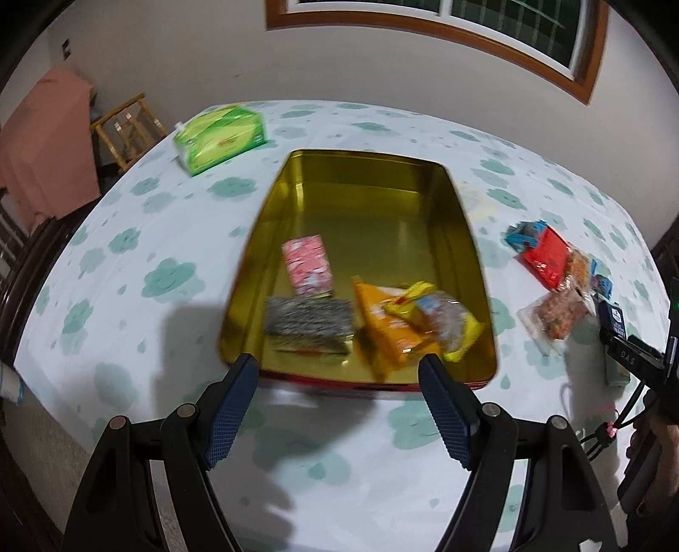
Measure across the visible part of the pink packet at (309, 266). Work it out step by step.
Real size ≈ 3.3 cm
Opposite edges: (287, 272), (329, 262)
Size in pixels = √((329 - 287)² + (272 - 262)²) = 43 px
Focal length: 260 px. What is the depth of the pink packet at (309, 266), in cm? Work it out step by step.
Depth = focal length · real size / size in pixels = 260 · 3.3 / 43 = 20.0 cm
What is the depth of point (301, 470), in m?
0.14
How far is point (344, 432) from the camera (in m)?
0.16
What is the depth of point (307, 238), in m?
0.22
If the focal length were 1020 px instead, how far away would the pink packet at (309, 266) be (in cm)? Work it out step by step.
Depth = focal length · real size / size in pixels = 1020 · 3.3 / 43 = 78.3 cm
